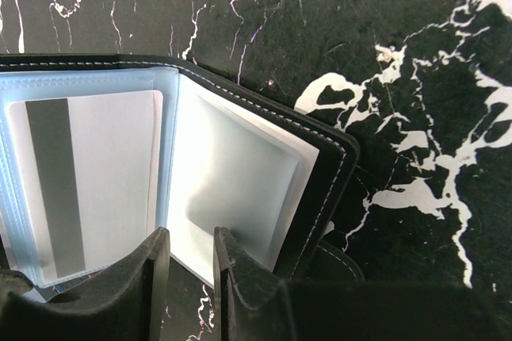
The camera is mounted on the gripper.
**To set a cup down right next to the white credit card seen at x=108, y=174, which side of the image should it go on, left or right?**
left

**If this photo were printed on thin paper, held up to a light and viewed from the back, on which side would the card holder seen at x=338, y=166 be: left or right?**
left

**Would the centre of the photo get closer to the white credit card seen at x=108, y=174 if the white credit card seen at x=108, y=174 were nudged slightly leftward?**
no

